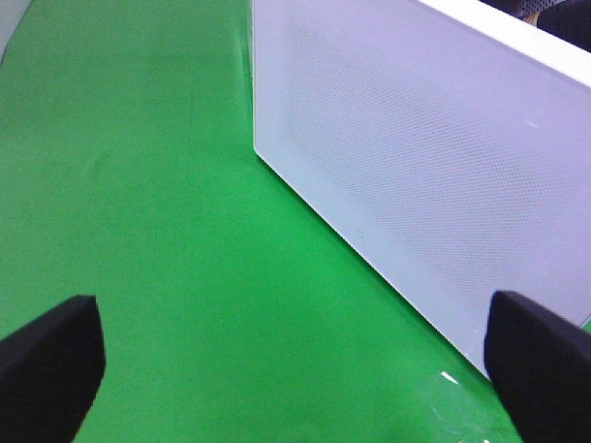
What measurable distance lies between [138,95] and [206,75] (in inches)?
3.71

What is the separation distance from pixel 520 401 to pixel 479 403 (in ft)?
0.963

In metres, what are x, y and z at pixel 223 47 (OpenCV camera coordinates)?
(-0.103, -0.248, 0.678)

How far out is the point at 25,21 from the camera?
710mm

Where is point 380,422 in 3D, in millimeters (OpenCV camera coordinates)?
(62, 147, 360)

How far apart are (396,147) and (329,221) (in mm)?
141

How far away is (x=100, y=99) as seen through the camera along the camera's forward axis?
597 millimetres

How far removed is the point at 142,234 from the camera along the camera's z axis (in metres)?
0.464

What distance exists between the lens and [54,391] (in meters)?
0.099

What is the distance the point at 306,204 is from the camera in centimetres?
49.5

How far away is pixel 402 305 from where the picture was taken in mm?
422

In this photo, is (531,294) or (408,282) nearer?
(531,294)

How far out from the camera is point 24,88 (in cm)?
60.6

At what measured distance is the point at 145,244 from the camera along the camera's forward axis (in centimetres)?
45.6

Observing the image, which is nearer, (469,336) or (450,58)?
(450,58)

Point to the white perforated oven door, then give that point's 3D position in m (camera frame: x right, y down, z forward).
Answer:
(424, 167), at (0.087, -0.037, 0.322)

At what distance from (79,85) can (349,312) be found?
1.492 ft

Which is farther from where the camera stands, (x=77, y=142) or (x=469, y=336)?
(x=77, y=142)
